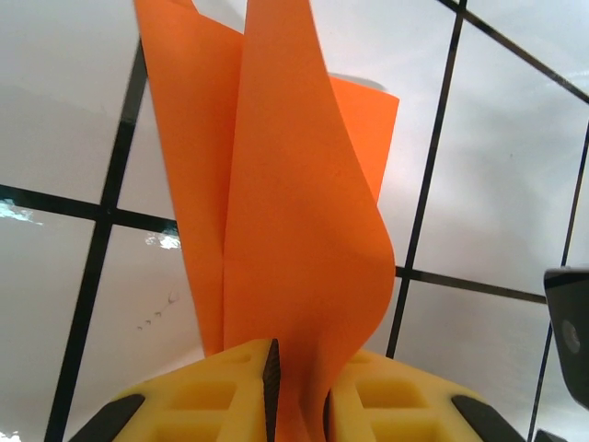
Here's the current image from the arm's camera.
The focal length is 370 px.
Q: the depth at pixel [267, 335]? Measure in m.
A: 0.090
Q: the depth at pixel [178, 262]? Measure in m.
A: 0.096
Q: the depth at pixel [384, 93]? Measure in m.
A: 0.121
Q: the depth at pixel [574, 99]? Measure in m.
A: 0.172
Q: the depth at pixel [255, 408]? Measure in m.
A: 0.061
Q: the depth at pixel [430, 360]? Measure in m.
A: 0.141
